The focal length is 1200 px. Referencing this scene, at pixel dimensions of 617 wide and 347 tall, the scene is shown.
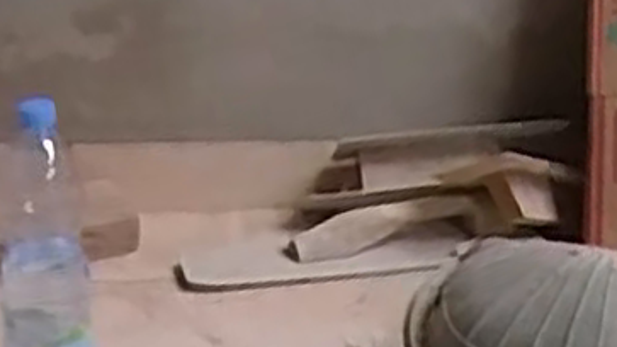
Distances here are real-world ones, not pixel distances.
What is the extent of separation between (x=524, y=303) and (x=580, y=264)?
0.229ft

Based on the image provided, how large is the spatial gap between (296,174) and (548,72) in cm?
38.9

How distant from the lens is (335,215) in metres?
1.546

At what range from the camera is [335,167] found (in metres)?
1.614

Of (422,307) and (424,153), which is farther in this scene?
(424,153)

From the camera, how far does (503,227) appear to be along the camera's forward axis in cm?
152.9

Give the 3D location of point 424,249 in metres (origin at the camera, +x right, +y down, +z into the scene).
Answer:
(0.146, 0.095, 1.513)

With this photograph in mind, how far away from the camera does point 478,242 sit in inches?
58.97

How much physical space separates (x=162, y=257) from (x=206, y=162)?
0.167m

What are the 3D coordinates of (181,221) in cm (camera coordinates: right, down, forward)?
(-17.0, 6.4, 160.9)

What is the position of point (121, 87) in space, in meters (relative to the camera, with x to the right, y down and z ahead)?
(-0.250, -0.115, 1.601)

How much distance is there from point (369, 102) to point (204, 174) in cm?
29.6

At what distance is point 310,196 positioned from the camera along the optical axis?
5.186 ft

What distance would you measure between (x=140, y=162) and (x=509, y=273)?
56.8cm

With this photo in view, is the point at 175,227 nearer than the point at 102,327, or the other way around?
the point at 102,327

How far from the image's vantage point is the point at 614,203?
1.521 meters

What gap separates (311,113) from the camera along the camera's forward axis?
1.778 m

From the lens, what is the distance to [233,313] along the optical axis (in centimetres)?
140.1

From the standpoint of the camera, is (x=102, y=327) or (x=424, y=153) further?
(x=424, y=153)

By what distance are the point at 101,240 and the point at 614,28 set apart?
0.721 meters

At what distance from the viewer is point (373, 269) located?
148.8 cm
